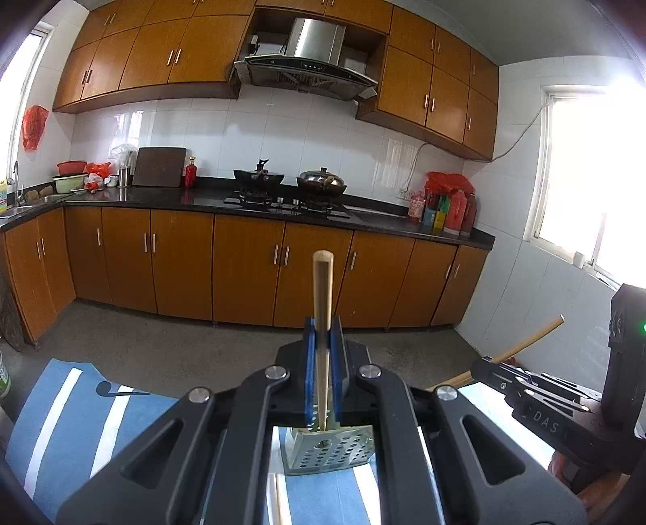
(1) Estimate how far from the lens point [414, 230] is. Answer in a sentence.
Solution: The camera sees point [414, 230] at a depth of 61.7in.
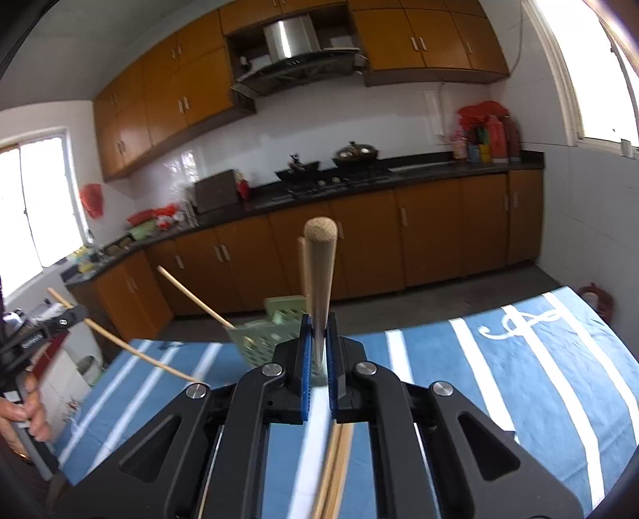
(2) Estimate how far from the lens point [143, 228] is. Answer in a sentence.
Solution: The camera sees point [143, 228] at a depth of 74.7in.
